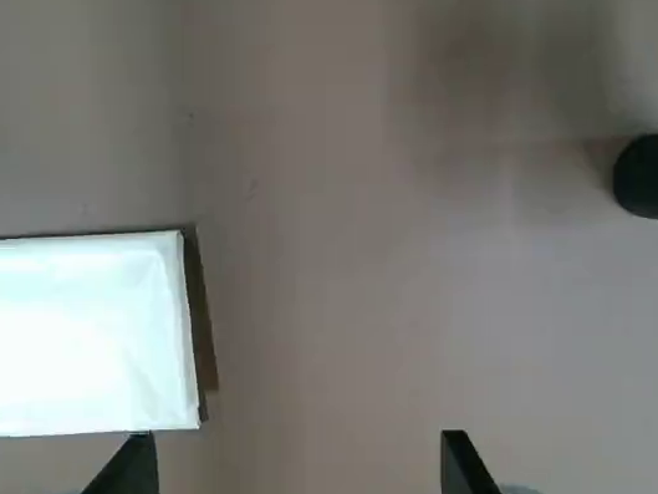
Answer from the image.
### distance from camera to the spot at x=633, y=304? A rough figure will do. Write numbers in words.
Twenty-three inches

### Is the spot at x=74, y=259 less than 50 inches from the camera?
Yes

### What's the spatial distance between the spot at x=421, y=284 and the spot at x=74, y=259? A rough figure will do. Write numbers in words.
Sixteen inches

### How far does the spot at x=421, y=284 lie from the point of view of this shot? A rough figure will do. Write numbers in words.
Twenty-three inches

### What's the depth to the spot at x=76, y=136? A rough figure will do. Write numbers in words.
Twenty-one inches

